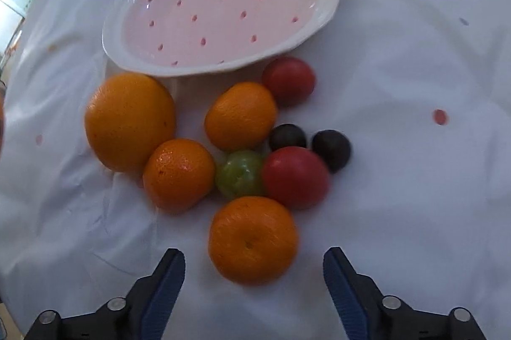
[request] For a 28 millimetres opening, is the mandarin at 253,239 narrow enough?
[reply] no
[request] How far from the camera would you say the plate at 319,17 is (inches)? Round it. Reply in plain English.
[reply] The distance from the camera to the plate at 319,17 is 6 inches.
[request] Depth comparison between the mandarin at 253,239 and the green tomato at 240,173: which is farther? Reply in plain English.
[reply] Comparing the green tomato at 240,173 and the mandarin at 253,239, the more distant object is the green tomato.
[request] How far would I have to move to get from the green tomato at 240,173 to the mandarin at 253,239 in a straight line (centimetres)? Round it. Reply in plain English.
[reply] The green tomato at 240,173 and the mandarin at 253,239 sit about 4 centimetres from each other.
